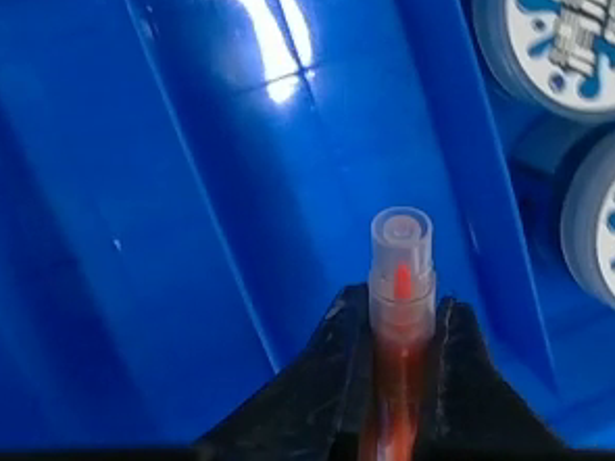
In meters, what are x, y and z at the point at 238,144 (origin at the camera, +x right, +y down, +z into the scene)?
(-0.022, -0.029, 0.282)

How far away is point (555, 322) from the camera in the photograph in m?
0.312

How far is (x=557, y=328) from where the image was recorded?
0.308 meters

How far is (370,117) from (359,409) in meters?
0.204

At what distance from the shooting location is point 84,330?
29.2cm

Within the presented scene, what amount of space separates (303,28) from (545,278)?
0.131m

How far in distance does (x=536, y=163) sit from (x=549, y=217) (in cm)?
2.4

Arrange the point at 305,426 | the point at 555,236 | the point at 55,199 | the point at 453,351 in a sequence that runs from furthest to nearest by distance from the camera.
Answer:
the point at 55,199 > the point at 555,236 > the point at 453,351 > the point at 305,426

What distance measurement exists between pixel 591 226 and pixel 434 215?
75 millimetres

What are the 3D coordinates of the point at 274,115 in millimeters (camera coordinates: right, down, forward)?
(-10, -39, 281)

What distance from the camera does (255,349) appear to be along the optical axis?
303mm

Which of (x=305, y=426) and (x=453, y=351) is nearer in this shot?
(x=305, y=426)

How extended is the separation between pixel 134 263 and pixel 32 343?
4.2 cm

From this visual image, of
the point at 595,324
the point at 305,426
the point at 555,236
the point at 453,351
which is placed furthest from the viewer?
the point at 595,324

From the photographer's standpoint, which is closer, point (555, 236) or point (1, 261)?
point (555, 236)

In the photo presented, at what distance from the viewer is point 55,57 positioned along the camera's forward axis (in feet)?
0.875

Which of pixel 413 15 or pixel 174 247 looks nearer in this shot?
pixel 413 15

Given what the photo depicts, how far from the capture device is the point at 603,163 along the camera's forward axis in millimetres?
237

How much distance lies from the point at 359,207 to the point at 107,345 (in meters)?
0.098

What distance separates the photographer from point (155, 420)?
0.305 meters

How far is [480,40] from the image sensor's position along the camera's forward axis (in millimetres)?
227

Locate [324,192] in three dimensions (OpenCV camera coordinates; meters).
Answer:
(0.007, -0.013, 0.291)

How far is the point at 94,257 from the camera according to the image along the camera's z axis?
0.938 ft
